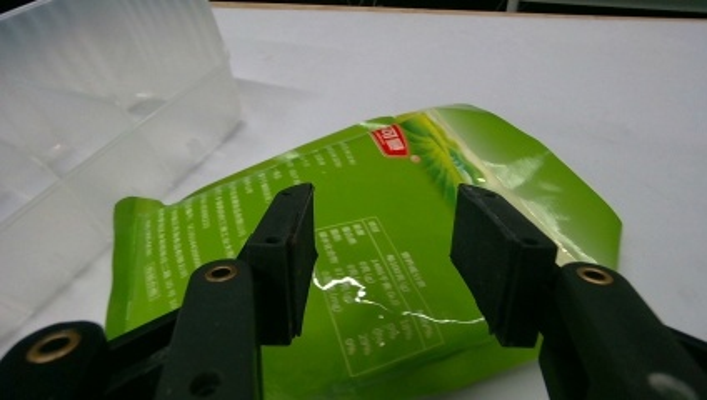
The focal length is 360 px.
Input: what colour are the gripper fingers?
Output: The gripper fingers are black.
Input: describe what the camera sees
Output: A shiny green packet with printed text lies on a white surface in front of two black gripper fingers, with a clear plastic container at the left.
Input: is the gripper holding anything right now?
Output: No, the jaws are open and empty.
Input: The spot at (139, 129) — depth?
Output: 0.20m
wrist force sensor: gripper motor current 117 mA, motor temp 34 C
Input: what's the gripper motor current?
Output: 117 mA
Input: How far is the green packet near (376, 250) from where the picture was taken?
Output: 0.14m
